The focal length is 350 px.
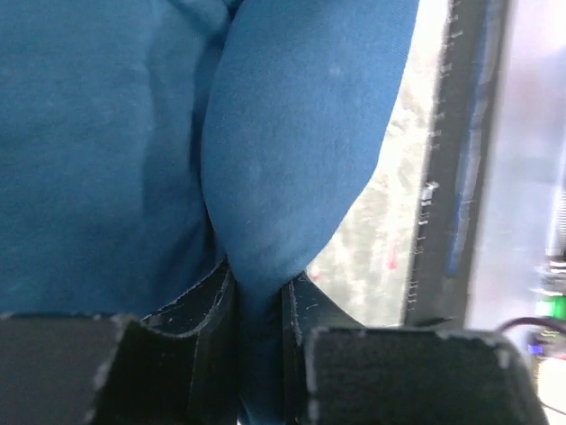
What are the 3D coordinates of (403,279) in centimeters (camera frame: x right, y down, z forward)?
(9.6, 5.3, 28.0)

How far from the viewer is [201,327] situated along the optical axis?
0.068m

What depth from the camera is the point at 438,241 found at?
1.015 feet

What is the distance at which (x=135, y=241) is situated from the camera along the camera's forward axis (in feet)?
0.398

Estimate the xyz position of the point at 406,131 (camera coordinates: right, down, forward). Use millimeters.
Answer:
(89, -58, 255)

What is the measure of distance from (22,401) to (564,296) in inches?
35.66

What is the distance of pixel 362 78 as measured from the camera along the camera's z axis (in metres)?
0.121

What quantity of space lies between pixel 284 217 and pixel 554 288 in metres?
0.774

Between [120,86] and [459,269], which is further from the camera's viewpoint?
[459,269]

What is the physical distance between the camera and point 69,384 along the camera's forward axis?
30 mm

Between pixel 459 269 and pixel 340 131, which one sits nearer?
pixel 340 131

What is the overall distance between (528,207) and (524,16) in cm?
24.8

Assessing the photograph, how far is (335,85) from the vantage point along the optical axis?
0.384ft

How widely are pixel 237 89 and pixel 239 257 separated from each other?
0.179 feet

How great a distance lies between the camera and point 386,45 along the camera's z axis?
0.126 metres

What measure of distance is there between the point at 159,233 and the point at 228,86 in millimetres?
56

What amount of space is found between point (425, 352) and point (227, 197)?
0.089 metres

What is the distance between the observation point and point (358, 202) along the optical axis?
227mm

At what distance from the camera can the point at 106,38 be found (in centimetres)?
11.1

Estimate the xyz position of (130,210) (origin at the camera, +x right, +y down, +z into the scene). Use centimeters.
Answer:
(-5.2, -0.1, 11.9)

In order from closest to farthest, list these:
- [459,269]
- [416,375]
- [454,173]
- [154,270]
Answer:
[416,375] < [154,270] < [454,173] < [459,269]

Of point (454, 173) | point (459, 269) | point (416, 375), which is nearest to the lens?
point (416, 375)
